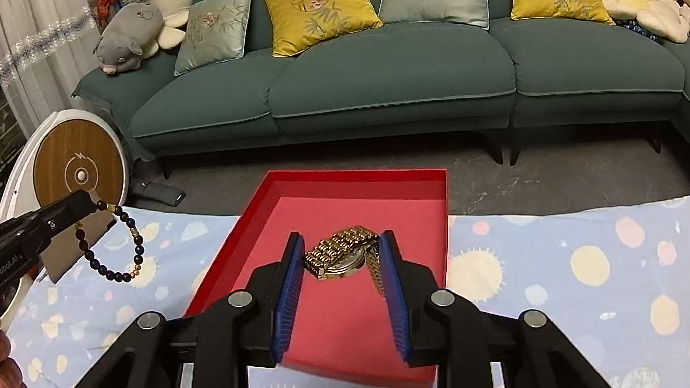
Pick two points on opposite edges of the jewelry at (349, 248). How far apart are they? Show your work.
Physical span ≈ 2.2 cm
Opposite edges: (343, 277), (355, 226)
Span in pixels = √((355 - 343)² + (277 - 226)²) = 52 px
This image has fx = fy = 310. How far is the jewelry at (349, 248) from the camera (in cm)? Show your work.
Distance = focal length · physical span / span in pixels = 310 · 2.2 / 52 = 13.1 cm
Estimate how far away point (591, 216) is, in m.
0.280
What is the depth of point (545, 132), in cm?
98.9
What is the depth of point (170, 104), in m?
1.046
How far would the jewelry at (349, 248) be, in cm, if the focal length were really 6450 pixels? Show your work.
Distance = focal length · physical span / span in pixels = 6450 · 2.2 / 52 = 272.9 cm
